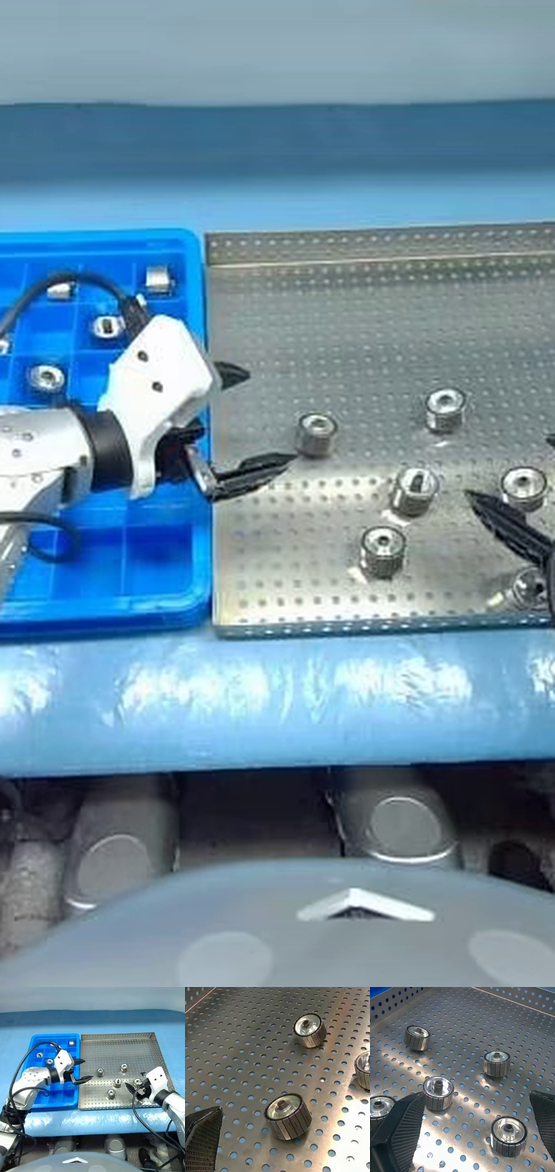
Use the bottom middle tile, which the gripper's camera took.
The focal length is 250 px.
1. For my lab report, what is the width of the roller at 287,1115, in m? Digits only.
0.036
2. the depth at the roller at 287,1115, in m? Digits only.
0.209
